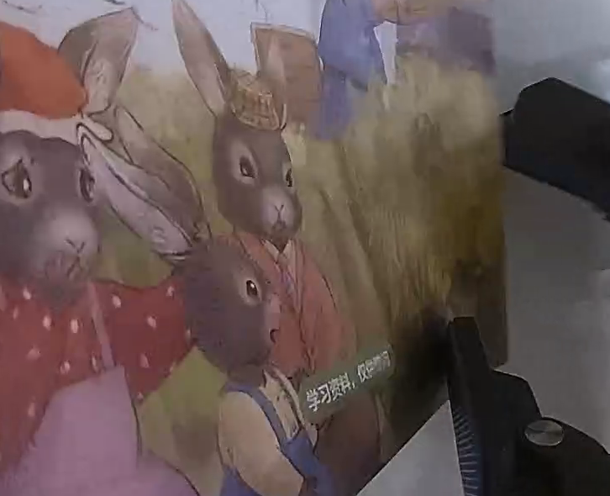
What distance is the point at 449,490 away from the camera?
0.182 m

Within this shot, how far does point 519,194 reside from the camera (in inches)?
7.16

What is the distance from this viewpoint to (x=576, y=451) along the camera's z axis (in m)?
0.072

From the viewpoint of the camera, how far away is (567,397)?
0.662 feet

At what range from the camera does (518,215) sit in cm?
18.2

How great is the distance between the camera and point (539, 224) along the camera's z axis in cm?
18.7

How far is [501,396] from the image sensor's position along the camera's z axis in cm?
9.1

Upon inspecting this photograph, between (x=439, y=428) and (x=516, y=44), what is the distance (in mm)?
150

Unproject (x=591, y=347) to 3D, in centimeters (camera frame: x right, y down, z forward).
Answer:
(12.8, 4.9, 20.8)

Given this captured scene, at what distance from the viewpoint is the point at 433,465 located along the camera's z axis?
17.9 centimetres

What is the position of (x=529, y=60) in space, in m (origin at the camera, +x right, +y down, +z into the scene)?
(0.087, -0.073, 0.179)

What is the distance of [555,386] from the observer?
0.198 metres

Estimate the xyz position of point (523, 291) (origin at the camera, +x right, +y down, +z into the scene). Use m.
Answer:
(0.083, 0.018, 0.186)
